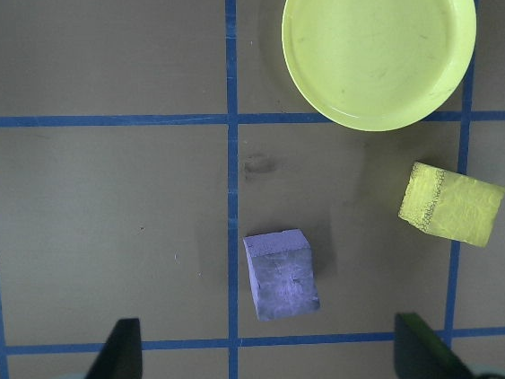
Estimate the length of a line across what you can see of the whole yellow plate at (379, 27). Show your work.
Real size ≈ 18.0 cm
Opposite edges: (282, 43), (474, 43)
Size in the image = 474 − 282 = 192 px
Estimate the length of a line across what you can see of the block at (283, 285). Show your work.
Real size ≈ 7.9 cm
Opposite edges: (274, 233), (289, 316)
Size in the image = √((289 − 274)² + (316 − 233)²) = 84 px
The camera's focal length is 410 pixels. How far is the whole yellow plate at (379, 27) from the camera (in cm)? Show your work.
Distance from the camera = focal length × real size / size in the image = 410 × 18.0 / 192 = 38.4 cm
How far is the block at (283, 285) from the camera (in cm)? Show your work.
Distance from the camera = focal length × real size / size in the image = 410 × 7.9 / 84 = 38.6 cm
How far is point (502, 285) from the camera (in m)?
0.45
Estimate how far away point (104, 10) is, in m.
0.38
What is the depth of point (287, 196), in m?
0.42
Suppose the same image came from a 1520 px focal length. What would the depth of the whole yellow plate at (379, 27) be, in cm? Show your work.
Distance from the camera = focal length × real size / size in the image = 1520 × 18.0 / 192 = 142.5 cm
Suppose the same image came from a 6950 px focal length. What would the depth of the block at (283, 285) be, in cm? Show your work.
Distance from the camera = focal length × real size / size in the image = 6950 × 7.9 / 84 = 653.6 cm
